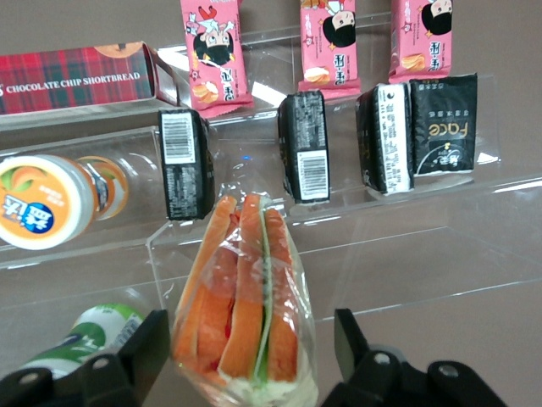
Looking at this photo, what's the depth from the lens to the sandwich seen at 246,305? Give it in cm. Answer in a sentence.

The distance between the lens and the sandwich seen at 246,305 is 13.6 cm.

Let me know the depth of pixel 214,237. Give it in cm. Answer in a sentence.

The range from the camera to pixel 214,237 is 17.7 cm.

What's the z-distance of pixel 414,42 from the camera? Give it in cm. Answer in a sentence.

Relative to the camera, pixel 414,42 sits at a depth of 28.9 cm.

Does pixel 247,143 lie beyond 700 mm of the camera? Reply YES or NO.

NO

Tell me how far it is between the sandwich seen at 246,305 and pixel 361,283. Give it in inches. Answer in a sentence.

Pixel 361,283 lies at a distance from the sandwich seen at 246,305 of about 10.9 in.

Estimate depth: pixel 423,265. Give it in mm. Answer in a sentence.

Seen from the camera, pixel 423,265 lies at a depth of 385 mm.

